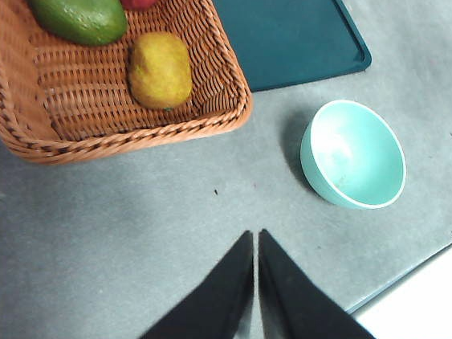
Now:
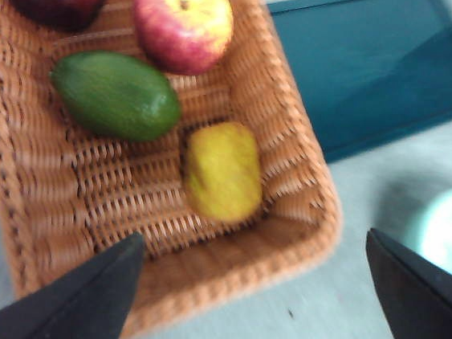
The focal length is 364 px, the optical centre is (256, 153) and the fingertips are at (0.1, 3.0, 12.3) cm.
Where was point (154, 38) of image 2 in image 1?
out of view
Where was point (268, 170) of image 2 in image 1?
[197, 81]
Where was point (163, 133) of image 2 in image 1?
[112, 44]
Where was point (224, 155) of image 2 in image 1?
[163, 50]
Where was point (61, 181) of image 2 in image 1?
[26, 70]
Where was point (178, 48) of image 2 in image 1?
out of view
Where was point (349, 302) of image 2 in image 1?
[262, 188]
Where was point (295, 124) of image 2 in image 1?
[217, 39]
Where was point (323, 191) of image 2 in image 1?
[239, 83]
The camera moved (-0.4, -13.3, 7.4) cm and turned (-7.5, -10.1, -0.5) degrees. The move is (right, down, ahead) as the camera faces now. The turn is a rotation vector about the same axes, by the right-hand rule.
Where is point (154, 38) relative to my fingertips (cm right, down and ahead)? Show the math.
In image 1: out of view, so can't triangulate
Estimated depth ~ 24.9 cm
Right of the camera = (x - centre x) * depth / focal length = (154 - 256) * 24.9 / 364 = -7.0 cm
Down from the camera = (y - centre y) * depth / focal length = (38 - 153) * 24.9 / 364 = -7.9 cm
Offset = (right, down, depth) - fingertips = (-7.0, -7.9, 24.9) - (0.1, 3.0, 12.3) = (-7.1, -10.9, 12.6) cm
Between the fingers? no
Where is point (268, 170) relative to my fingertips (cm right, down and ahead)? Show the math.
In image 1: (197, 81)
Lens distortion: small
Corrected for the turn = (197, 81) rotated by (7.5, 10.1, 0.5) degrees = (262, 31)
Disparity in y = 31 - 170 = -139 px
Pixels from centre = 31 - 153 = -122 px
Depth = (focal length * move down - pixels from centre * move ahead) / disparity = (364 * (-13.3) - (-122) * 7.4) / (-139) = (-4841.2 - (-902.8)) / (-139) = -3938.4 / (-139) = 28.3 cm
Right of the camera = (x - centre x) * depth / focal length = (268 - 256) * 28.3 / 364 = 0.9 cm
Down from the camera = (y - centre y) * depth / focal length = (170 - 153) * 28.3 / 364 = 1.3 cm
Offset = (right, down, depth) - fingertips = (0.9, 1.3, 28.3) - (0.1, 3.0, 12.3) = (0.8, -1.7, 16.0) cm
Between the fingers? no
